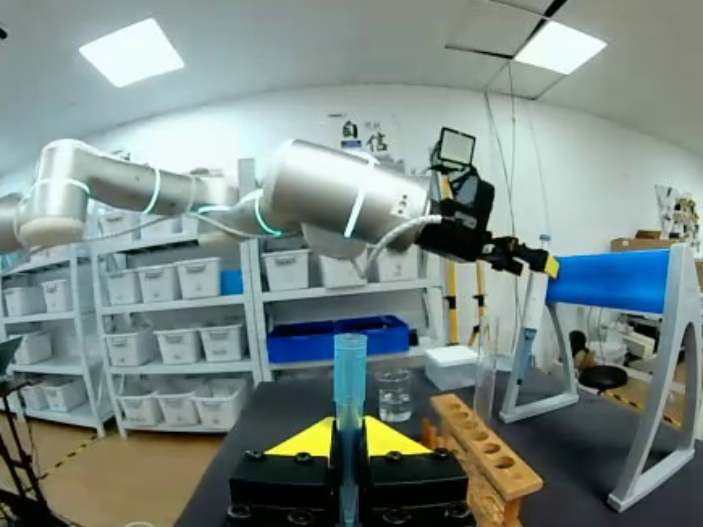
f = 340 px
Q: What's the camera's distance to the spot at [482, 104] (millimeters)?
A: 2708
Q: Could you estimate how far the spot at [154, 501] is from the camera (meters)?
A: 1.177
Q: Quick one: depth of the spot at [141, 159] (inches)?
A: 98.2
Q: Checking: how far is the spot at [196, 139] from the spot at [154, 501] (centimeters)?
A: 262.4
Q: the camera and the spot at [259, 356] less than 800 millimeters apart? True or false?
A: false
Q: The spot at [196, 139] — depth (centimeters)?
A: 253.4
